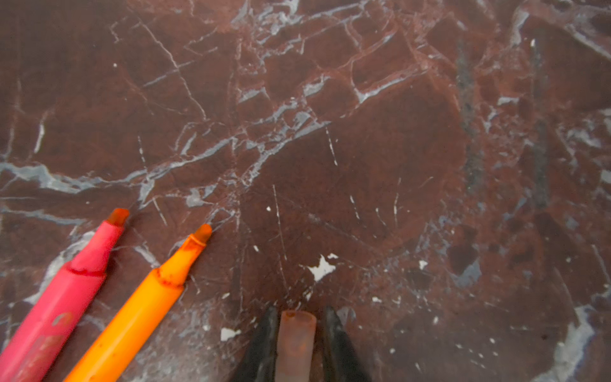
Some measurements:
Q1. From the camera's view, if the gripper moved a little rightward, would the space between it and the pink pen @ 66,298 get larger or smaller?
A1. larger

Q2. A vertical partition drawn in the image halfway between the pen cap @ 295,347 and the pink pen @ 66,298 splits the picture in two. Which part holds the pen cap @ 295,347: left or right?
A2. right

